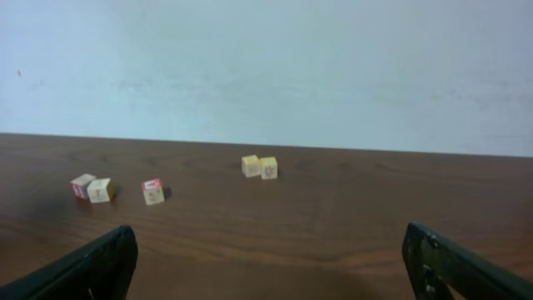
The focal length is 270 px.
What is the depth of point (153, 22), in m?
0.551
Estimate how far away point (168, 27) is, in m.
0.552
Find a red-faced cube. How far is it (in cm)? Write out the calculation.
Position in the image: (152, 187)
Edges: (151, 180), (155, 202)
Apparent size = √((155 - 151)² + (202 - 180)²) = 22 px
Real size ≈ 3.7 cm
Depth = focal length · real size / apparent size = 270 · 3.7 / 22 = 45.4 cm
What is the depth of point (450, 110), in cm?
55.9
